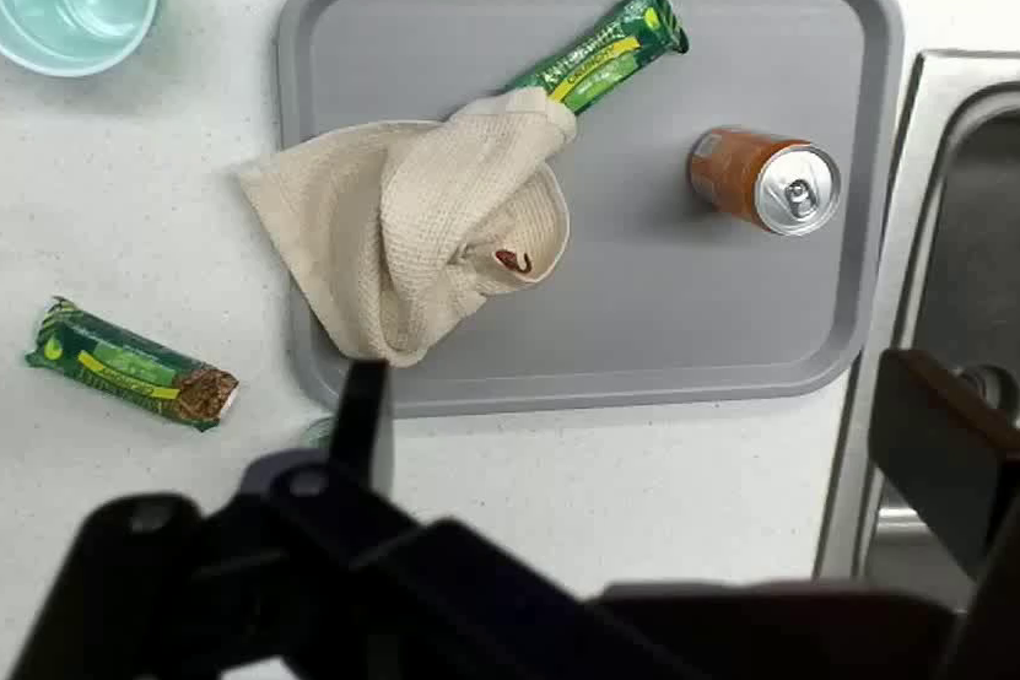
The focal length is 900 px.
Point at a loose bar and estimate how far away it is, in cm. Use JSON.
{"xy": [120, 361], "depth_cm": 58.2}
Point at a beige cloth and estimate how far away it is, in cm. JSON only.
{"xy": [431, 214], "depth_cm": 52.1}
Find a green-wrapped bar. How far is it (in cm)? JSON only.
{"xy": [604, 60], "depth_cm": 56.8}
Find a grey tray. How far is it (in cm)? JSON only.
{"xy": [701, 336], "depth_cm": 65.5}
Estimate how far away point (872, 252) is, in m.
0.641
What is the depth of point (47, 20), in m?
0.512
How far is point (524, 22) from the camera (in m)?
0.580
